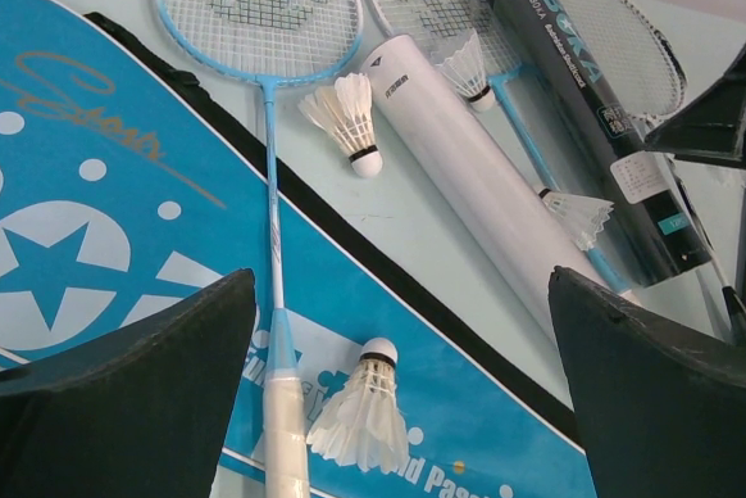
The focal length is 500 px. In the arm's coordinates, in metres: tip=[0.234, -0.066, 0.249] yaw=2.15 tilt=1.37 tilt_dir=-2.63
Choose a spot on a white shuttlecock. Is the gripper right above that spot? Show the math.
White shuttlecock: at (359, 430)
Where the gripper would land: (306, 395)
Gap right in the image ≈ 0.030 m
Gap up in the image ≈ -0.026 m
Image right, in the arm's axes = (cos(yaw), sin(yaw)) = (cos(2.15), sin(2.15)) = (-0.547, 0.837)
Image up, in the arm's axes = (-sin(yaw), cos(yaw)) = (-0.837, -0.547)
Move = gap right × image right + gap up × image up = 0.030 × (-0.547, 0.837) + (-0.026) × (-0.837, -0.547) = (0.005, 0.039) m
Target = tip + move = (0.234, -0.066) + (0.005, 0.039) = (0.239, -0.027) m
Length of the move = √(0.005² + 0.039²) = 0.039 m
Lined up (within 0.02 m)? 0.039 ≥ 0.02, so no
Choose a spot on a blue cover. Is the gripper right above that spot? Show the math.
Blue cover: at (126, 203)
Where the gripper would land: (306, 395)
Gap right in the image ≈ -0.142 m
Gap up in the image ≈ 0.126 m
Image right, in the arm's axes = (cos(yaw), sin(yaw)) = (cos(2.15), sin(2.15)) = (-0.547, 0.837)
Image up, in the arm's axes = (-sin(yaw), cos(yaw)) = (-0.837, -0.547)
Move = gap right × image right + gap up × image up = -0.142 × (-0.547, 0.837) + 0.126 × (-0.837, -0.547) = (-0.028, -0.188) m
Target = tip + move = (0.234, -0.066) + (-0.028, -0.188) = (0.206, -0.254) m
Length of the move = √((-0.028)² + (-0.188)²) = 0.190 m
Lined up (within 0.02 m)? 0.190 ≥ 0.02, so no
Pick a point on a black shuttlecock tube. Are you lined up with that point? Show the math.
Black shuttlecock tube: at (655, 231)
Where the gripper would land: (306, 395)
Gap right in the image ≈ 0.300 m
Gap up in the image ≈ 0.149 m
Image right, in the arm's axes = (cos(yaw), sin(yaw)) = (cos(2.15), sin(2.15)) = (-0.547, 0.837)
Image up, in the arm's axes = (-sin(yaw), cos(yaw)) = (-0.837, -0.547)
Move = gap right × image right + gap up × image up = 0.300 × (-0.547, 0.837) + 0.149 × (-0.837, -0.547) = (-0.289, 0.170) m
Target = tip + move = (0.234, -0.066) + (-0.289, 0.170) = (-0.055, 0.104) m
Length of the move = √((-0.289)² + 0.170²) = 0.335 m
Lined up (within 0.02 m)? 0.335 ≥ 0.02, so no
